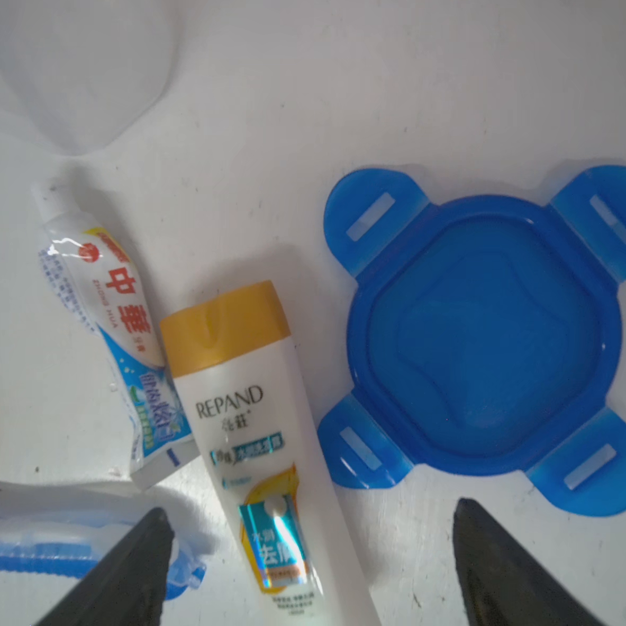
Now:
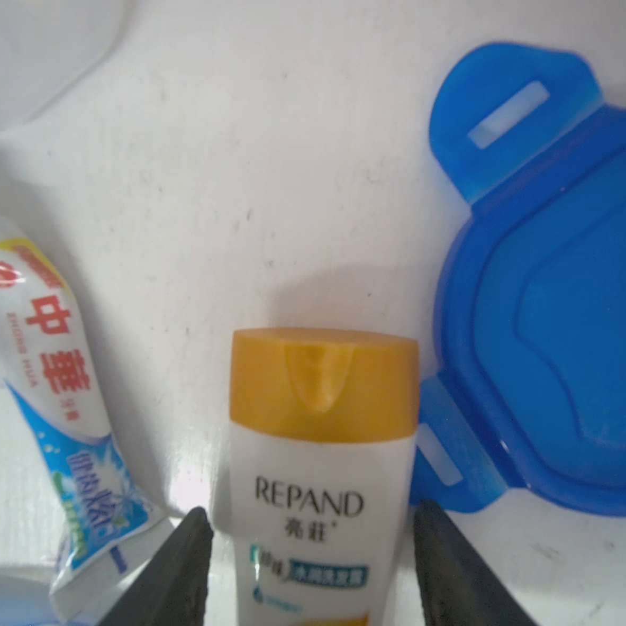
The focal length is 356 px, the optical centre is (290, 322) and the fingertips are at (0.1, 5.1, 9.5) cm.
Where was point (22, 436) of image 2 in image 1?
[105, 366]
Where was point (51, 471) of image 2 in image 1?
[128, 386]
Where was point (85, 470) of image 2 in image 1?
[151, 386]
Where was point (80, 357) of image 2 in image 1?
[143, 310]
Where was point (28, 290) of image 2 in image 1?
[107, 263]
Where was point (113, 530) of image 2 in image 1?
[170, 432]
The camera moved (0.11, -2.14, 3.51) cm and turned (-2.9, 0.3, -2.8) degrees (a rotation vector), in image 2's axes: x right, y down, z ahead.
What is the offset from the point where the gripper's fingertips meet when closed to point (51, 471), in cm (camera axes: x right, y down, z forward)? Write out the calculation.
In image 1: (128, 386)
Lens distortion: small
With the camera's turn undone = (128, 386) rotated by (2.9, -0.3, 2.8) degrees = (124, 360)
Shift in y = 360 - 471 = -111 px
Pixels from centre = 360 - 322 = 38 px
Depth = (focal length * move down - pixels from centre * move ahead) / shift = (356 * (-2.14) - 38 * 3.51) / (-111) = (-761.84 - 133.38) / (-111) = -895.22 / (-111) = 8.1 cm
Right of the camera ~ -5.5 cm
Down from the camera ~ 3.2 cm
Offset = (right, down, depth) - fingertips = (-5.5, 3.2, 8.1) - (0.1, 5.1, 9.5) = (-5.6, -1.9, -1.4) cm
Between the fingers? no
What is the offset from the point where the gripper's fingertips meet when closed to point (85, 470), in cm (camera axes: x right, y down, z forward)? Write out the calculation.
In image 1: (151, 386)
Lens distortion: small
With the camera's turn undone = (151, 386) rotated by (2.9, -0.3, 2.8) degrees = (147, 361)
Shift in y = 361 - 470 = -109 px
Pixels from centre = 361 - 322 = 39 px
Depth = (focal length * move down - pixels from centre * move ahead) / shift = (356 * (-2.14) - 39 * 3.51) / (-109) = (-761.84 - 136.89) / (-109) = -898.73 / (-109) = 8.2 cm
Right of the camera ~ -4.8 cm
Down from the camera ~ 3.2 cm
Offset = (right, down, depth) - fingertips = (-4.8, 3.2, 8.2) - (0.1, 5.1, 9.5) = (-4.9, -1.9, -1.3) cm
Between the fingers? no
